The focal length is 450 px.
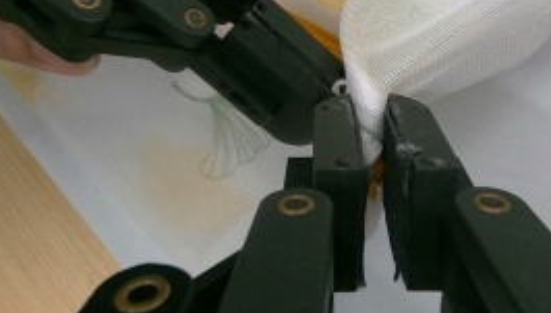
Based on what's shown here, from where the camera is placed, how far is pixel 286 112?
0.383 ft

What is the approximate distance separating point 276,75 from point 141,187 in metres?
0.112

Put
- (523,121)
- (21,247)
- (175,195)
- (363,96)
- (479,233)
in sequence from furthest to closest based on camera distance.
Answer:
1. (21,247)
2. (175,195)
3. (523,121)
4. (363,96)
5. (479,233)

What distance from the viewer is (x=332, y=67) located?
0.349ft

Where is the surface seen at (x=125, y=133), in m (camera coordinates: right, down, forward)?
(-0.065, -0.011, 0.209)

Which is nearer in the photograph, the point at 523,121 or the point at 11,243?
the point at 523,121

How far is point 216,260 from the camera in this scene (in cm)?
17.4

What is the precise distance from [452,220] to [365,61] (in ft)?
0.151

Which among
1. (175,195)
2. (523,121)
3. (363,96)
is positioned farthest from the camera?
(175,195)

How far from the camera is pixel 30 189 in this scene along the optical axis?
23.7cm

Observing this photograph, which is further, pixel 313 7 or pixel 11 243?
pixel 11 243

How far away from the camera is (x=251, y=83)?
115 millimetres

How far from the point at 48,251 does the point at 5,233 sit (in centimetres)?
2.9

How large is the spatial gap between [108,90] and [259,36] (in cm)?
13.5

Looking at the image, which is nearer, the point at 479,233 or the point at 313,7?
the point at 479,233

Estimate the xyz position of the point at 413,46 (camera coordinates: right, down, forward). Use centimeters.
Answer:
(3.2, -2.6, 10.1)

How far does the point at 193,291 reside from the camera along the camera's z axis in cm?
6.0

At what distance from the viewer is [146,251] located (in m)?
0.188

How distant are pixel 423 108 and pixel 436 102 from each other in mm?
72

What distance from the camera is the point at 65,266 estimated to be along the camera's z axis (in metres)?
0.219

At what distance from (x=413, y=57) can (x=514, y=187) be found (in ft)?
0.226

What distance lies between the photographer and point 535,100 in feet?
0.471

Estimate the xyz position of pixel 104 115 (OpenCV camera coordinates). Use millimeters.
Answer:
(-76, -19, 217)
